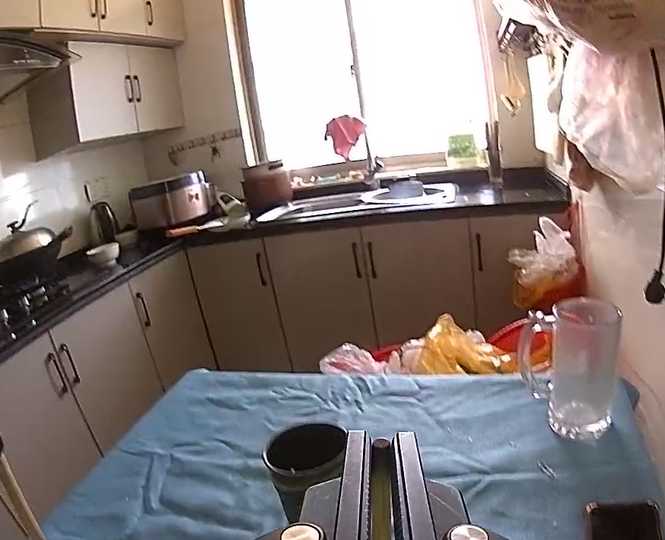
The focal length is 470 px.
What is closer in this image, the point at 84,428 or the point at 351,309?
the point at 84,428

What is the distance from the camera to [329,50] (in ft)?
6.741

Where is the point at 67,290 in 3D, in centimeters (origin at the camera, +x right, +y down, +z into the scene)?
(-89.3, 4.4, 139.1)

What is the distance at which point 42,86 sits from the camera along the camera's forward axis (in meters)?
1.538

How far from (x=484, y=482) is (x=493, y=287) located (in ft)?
3.834

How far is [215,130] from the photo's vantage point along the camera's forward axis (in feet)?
7.267

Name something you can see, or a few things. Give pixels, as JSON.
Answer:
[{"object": "dark holder cup", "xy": [304, 460]}]

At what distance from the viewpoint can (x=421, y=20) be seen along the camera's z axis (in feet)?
6.189

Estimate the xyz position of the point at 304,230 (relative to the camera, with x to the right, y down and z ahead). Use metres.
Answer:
(-0.099, -0.139, 1.654)

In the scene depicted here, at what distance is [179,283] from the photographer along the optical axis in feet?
5.818

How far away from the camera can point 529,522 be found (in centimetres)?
37.2

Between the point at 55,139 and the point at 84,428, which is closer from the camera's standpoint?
the point at 84,428

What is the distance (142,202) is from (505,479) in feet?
5.681

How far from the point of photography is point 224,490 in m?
0.493

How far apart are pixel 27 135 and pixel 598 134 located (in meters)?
1.991

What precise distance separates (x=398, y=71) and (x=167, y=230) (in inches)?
47.98

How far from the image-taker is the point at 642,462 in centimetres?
39.9

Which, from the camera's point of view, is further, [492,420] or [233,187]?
[233,187]
